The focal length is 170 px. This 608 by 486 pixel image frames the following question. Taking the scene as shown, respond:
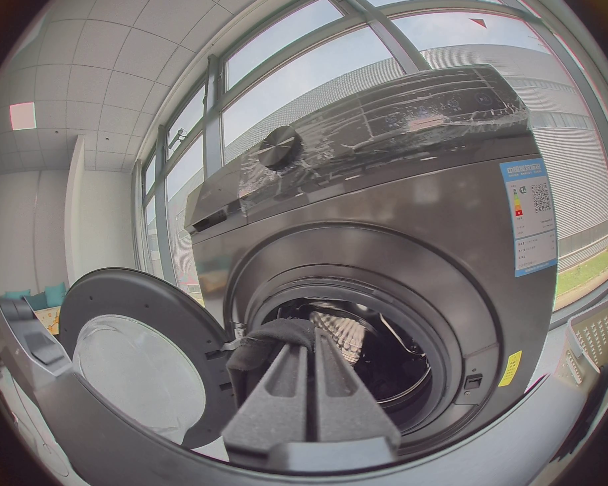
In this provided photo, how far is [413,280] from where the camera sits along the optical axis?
155 millimetres

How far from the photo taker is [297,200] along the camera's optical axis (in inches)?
7.86

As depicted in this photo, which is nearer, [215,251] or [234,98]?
[215,251]

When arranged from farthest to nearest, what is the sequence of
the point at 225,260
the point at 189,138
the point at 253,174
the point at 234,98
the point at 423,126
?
the point at 189,138
the point at 234,98
the point at 225,260
the point at 253,174
the point at 423,126

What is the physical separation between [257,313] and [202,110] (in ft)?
7.081

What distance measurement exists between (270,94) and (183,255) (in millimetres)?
1879

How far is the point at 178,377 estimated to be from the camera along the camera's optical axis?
22.0cm

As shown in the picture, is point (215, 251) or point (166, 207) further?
point (166, 207)

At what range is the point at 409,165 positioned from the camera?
13.7 cm

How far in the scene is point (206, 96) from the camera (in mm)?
1197

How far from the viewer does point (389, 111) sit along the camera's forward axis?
136 millimetres

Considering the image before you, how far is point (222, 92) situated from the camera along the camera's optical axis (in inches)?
47.48

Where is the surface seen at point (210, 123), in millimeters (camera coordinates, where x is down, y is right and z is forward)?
(-1051, -833, 1222)

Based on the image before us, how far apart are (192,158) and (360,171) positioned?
6.934 ft

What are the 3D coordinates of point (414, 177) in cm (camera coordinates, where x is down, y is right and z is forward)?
(-6.1, 10.3, 13.7)

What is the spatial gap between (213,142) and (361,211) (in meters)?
1.574

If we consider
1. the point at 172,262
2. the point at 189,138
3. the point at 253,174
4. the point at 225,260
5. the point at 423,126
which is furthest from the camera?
the point at 172,262

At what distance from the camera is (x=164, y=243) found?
2.003 m

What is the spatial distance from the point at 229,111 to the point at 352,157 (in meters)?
1.745

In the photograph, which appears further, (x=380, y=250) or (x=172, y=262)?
(x=172, y=262)

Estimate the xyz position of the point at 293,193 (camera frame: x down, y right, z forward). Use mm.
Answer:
(-59, -13, 200)

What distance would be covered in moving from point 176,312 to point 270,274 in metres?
0.189

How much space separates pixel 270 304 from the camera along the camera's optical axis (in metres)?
0.249
